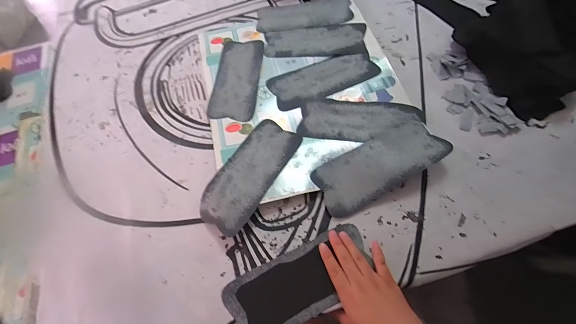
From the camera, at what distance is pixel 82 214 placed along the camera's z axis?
1.633ft

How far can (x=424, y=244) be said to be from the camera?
0.44 metres

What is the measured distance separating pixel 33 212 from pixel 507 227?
812 millimetres

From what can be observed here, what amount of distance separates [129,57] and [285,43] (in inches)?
15.01

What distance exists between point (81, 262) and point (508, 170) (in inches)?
29.19

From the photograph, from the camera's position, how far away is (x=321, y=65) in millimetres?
627

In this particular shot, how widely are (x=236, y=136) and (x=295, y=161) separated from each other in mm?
128

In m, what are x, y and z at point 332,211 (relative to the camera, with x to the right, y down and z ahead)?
(0.075, 0.083, 0.467)

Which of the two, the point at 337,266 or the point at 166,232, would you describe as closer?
the point at 337,266

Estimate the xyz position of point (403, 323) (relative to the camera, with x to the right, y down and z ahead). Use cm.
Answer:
(14.6, 20.4, 35.1)

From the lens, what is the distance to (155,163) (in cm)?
53.4

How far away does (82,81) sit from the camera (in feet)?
2.11

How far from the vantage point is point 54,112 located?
60.6 cm

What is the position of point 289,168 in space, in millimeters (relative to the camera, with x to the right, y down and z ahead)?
(4, 12, 502)

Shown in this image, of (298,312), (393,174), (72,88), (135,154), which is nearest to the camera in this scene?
(298,312)

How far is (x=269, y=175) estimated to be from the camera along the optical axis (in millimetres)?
491

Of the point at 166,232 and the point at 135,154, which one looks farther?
the point at 135,154

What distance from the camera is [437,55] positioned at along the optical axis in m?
0.61

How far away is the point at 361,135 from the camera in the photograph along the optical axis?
20.62 inches

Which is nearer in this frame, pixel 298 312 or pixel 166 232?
pixel 298 312

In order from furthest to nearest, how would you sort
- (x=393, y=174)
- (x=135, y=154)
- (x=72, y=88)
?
(x=72, y=88)
(x=135, y=154)
(x=393, y=174)

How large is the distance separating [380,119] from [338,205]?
0.19m

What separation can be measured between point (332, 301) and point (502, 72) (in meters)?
0.65
